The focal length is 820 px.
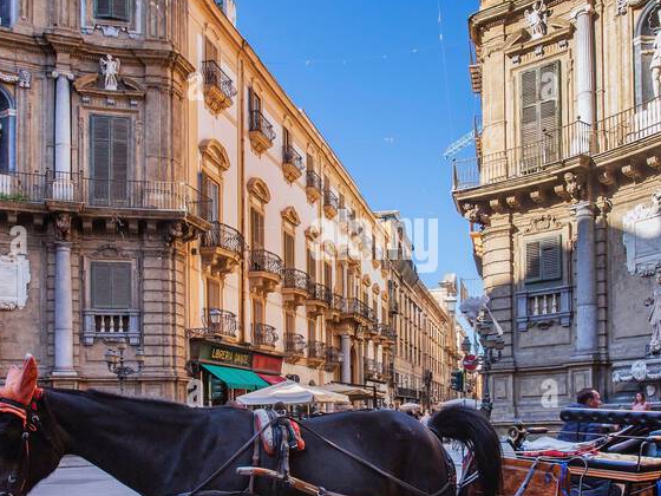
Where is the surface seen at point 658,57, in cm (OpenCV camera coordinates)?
(899, -519, 2243)

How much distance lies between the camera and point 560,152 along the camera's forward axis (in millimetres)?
25448

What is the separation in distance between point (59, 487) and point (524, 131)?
1763 centimetres

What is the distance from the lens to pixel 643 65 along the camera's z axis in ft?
77.1

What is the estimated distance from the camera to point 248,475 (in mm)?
4181

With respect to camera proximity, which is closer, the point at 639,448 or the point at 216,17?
the point at 639,448

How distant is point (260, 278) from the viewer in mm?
36798

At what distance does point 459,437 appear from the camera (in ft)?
16.6

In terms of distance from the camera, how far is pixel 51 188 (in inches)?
1098

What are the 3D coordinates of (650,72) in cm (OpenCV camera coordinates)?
(910, -494, 2319)

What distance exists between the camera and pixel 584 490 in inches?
230

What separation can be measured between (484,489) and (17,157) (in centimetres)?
2587

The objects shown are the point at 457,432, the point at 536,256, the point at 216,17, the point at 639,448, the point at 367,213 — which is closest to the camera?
the point at 457,432

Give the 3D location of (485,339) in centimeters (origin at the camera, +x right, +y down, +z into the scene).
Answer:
(495, 292, 2575)

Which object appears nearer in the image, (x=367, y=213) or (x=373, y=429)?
(x=373, y=429)

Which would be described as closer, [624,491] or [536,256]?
[624,491]

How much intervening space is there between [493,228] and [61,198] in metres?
14.2

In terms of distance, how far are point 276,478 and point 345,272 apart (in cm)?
5007

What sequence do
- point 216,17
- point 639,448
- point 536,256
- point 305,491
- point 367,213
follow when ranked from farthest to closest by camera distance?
1. point 367,213
2. point 216,17
3. point 536,256
4. point 639,448
5. point 305,491

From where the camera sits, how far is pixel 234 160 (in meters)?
35.6

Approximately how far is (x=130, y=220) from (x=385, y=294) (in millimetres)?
42901

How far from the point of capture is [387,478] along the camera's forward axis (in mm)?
4679

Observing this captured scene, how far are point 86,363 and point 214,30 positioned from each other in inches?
584
